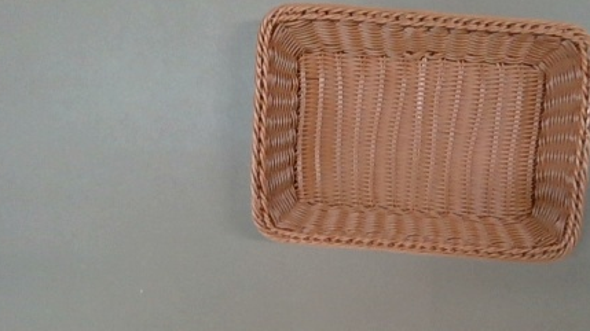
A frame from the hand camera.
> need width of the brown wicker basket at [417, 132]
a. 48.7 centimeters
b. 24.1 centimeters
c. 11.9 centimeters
b. 24.1 centimeters
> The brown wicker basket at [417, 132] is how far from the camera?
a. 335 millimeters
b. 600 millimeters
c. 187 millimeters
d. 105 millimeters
b. 600 millimeters
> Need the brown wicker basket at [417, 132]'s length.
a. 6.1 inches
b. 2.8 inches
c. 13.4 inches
c. 13.4 inches
